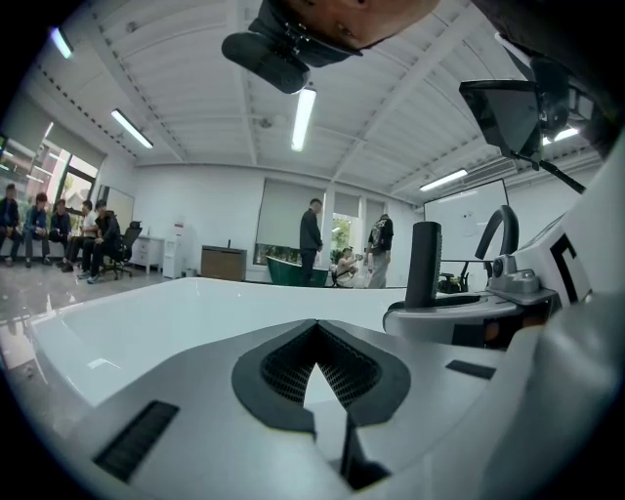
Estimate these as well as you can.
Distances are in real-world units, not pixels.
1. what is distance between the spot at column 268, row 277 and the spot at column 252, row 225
Just about 1.24 m.
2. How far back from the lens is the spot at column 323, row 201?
Maybe 3.61 m.
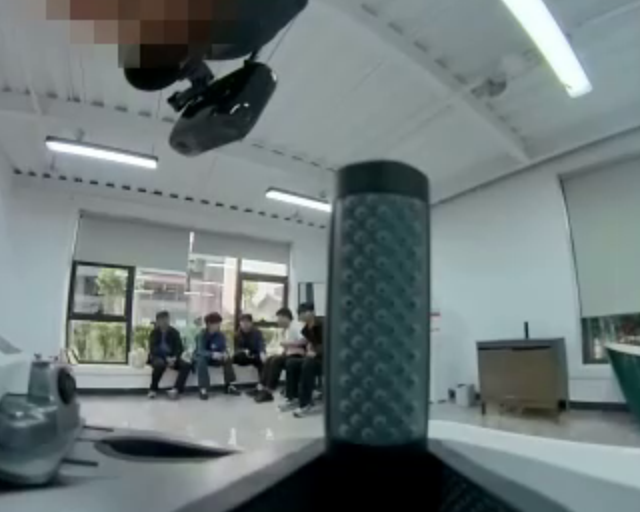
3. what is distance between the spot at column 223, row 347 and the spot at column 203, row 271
Just about 1.28 m.
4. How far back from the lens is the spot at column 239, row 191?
Maybe 4.35 m.
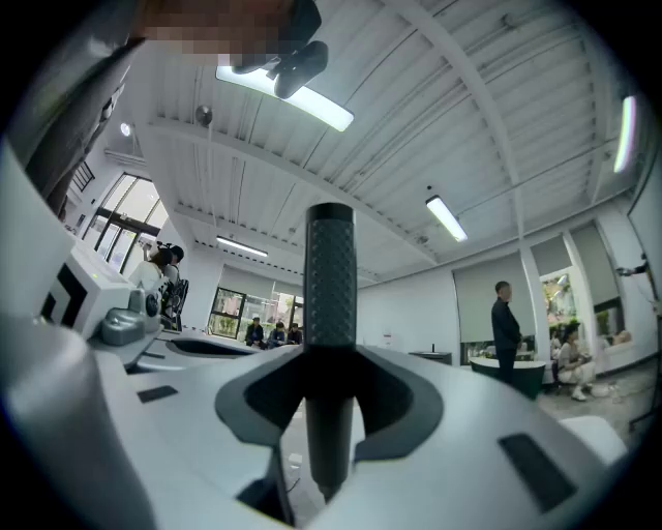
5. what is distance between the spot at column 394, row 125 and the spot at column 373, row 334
Just about 4.65 m.
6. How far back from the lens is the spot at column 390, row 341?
Maybe 3.56 m.
